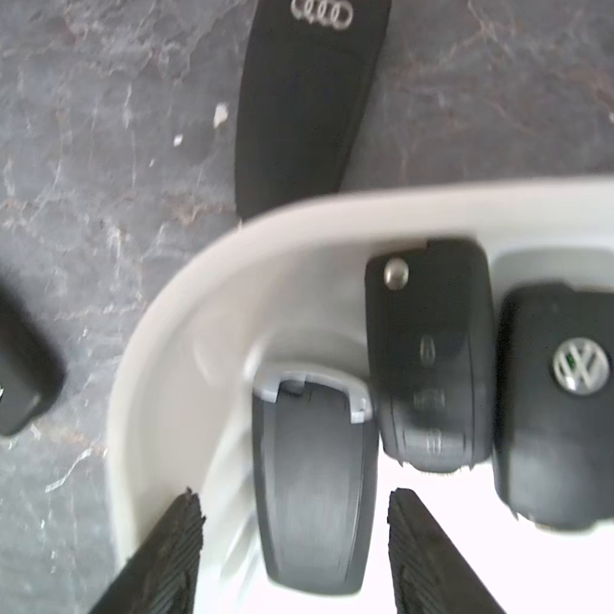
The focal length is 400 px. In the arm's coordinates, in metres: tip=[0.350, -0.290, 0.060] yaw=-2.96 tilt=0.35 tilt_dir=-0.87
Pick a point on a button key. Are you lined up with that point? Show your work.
Button key: at (427, 354)
Spot straight below the gripper: (309, 456)
Error right in the image ≈ 0.032 m
Error up in the image ≈ 0.032 m
Image right, in the arm's axes = (cos(yaw), sin(yaw)) = (cos(-2.96), sin(-2.96)) = (-0.984, -0.181)
Image up, in the arm's axes = (-sin(yaw), cos(yaw)) = (0.181, -0.984)
Move = error right * image right + error up * image up = 0.032 * (-0.984, -0.181) + 0.032 * (0.181, -0.984) = (-0.026, -0.037) m
New position = tip + move = (0.350, -0.290) + (-0.026, -0.037) = (0.324, -0.327) m
Length of the move = sqrt((-0.026)^2 + (-0.037)^2) = 0.045 m
Lined up (within 0.02 m)? 0.045 >= 0.02, so no
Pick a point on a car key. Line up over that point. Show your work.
Car key: at (310, 484)
Spot straight below the gripper: (309, 456)
Error right in the image ≈ 0.000 m
Error up in the image ≈ -0.009 m
Image right, in the arm's axes = (cos(yaw), sin(yaw)) = (cos(-2.96), sin(-2.96)) = (-0.984, -0.181)
Image up, in the arm's axes = (-sin(yaw), cos(yaw)) = (0.181, -0.984)
Move = error right * image right + error up * image up = 0.000 * (-0.984, -0.181) + (-0.009) * (0.181, -0.984) = (-0.002, 0.009) m
New position = tip + move = (0.350, -0.290) + (-0.002, 0.009) = (0.348, -0.281) m
Length of the move = sqrt((-0.002)^2 + 0.009^2) = 0.009 m
Already lined up (within 0.02 m)? 0.009 < 0.02, so yes
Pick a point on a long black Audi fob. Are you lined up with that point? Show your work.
Long black Audi fob: at (310, 105)
Spot straight below the gripper: (309, 456)
Error right in the image ≈ 0.001 m
Error up in the image ≈ 0.092 m
Image right, in the arm's axes = (cos(yaw), sin(yaw)) = (cos(-2.96), sin(-2.96)) = (-0.984, -0.181)
Image up, in the arm's axes = (-sin(yaw), cos(yaw)) = (0.181, -0.984)
Move = error right * image right + error up * image up = 0.001 * (-0.984, -0.181) + 0.092 * (0.181, -0.984) = (0.016, -0.091) m
New position = tip + move = (0.350, -0.290) + (0.016, -0.091) = (0.366, -0.381) m
Length of the move = sqrt(0.016^2 + (-0.091)^2) = 0.092 m
Lined up (within 0.02 m)? 0.092 >= 0.02, so no
